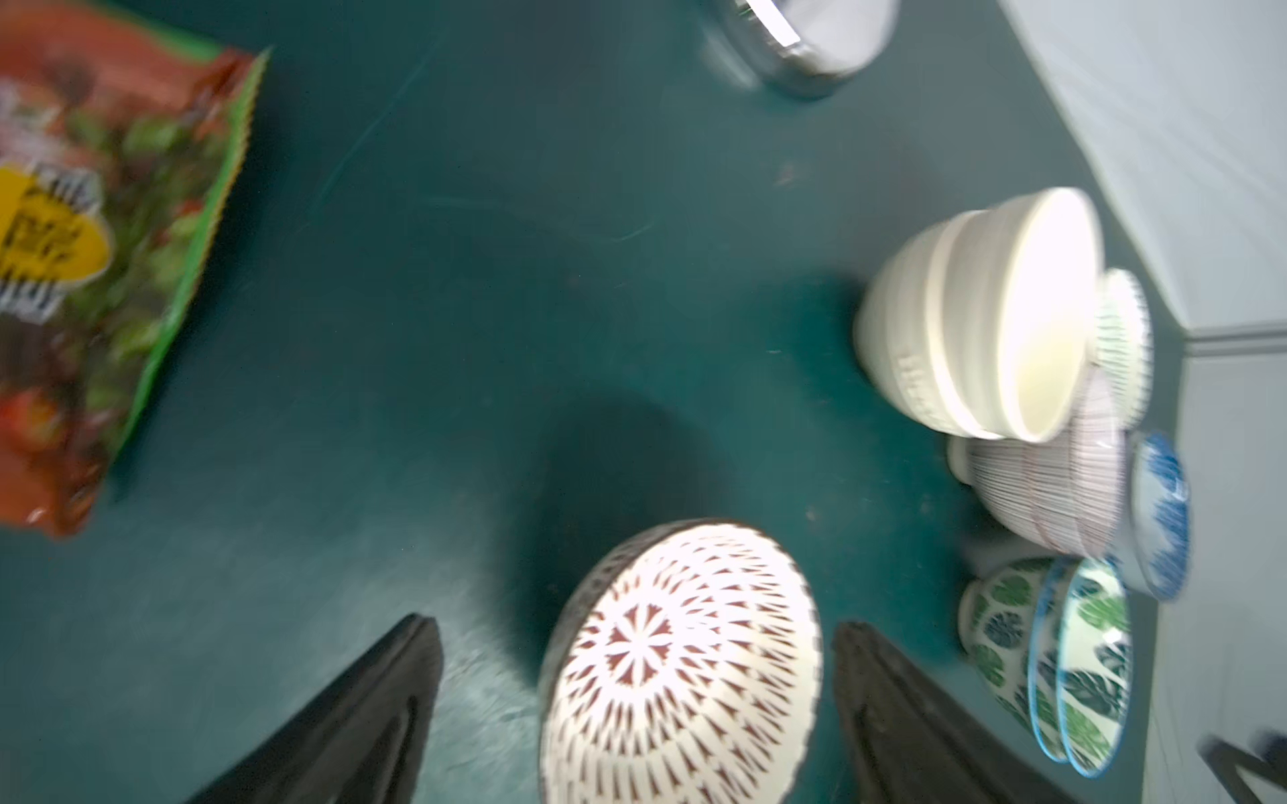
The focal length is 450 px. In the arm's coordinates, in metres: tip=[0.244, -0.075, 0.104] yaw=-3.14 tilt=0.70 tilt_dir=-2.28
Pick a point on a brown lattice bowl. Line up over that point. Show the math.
Brown lattice bowl: at (681, 671)
Where the gripper would land: (521, 537)
Offset right in the picture ≈ 0.065 m
Offset up in the picture ≈ -0.058 m
Picture right, in the arm's axes = (cos(yaw), sin(yaw)) = (cos(-3.14), sin(-3.14)) = (-1.000, -0.002)
Picture up, in the arm's axes = (-sin(yaw), cos(yaw)) = (0.002, -1.000)
Move = offset right * picture right + offset up * picture up = 0.065 * (-1.000, -0.002) + (-0.058) * (0.002, -1.000) = (-0.065, 0.058) m
New position = tip + move = (0.244, -0.075) + (-0.065, 0.058) = (0.179, -0.017) m
Distance to move = sqrt((-0.065)^2 + 0.058^2) = 0.087 m
Already lined up (within 0.02 m)? 0.087 >= 0.02, so no
